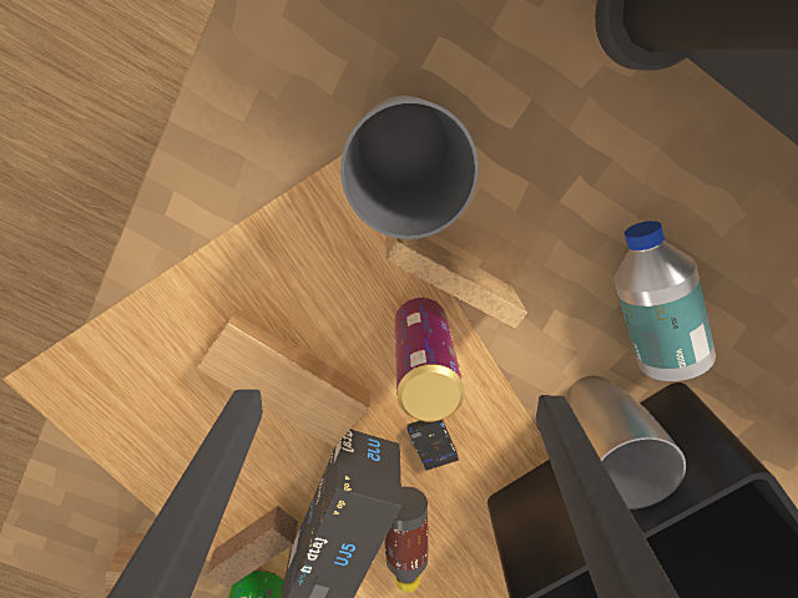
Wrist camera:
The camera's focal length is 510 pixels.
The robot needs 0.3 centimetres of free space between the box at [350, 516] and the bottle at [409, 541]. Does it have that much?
yes

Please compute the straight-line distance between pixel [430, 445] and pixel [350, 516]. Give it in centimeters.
11.6 centimetres

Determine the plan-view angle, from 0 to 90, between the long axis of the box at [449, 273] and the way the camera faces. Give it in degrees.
57°

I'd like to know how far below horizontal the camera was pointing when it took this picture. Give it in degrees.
66°

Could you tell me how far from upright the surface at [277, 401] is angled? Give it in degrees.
90°

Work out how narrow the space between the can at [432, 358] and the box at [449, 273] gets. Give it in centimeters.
3.1 centimetres

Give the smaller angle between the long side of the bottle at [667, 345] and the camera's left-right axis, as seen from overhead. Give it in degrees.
66°

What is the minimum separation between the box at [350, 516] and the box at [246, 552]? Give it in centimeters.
0.6 centimetres

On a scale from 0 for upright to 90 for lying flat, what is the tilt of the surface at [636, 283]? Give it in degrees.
30°

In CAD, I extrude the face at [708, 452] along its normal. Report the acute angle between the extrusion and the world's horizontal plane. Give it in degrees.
0°

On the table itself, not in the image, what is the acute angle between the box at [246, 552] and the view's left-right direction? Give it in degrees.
40°

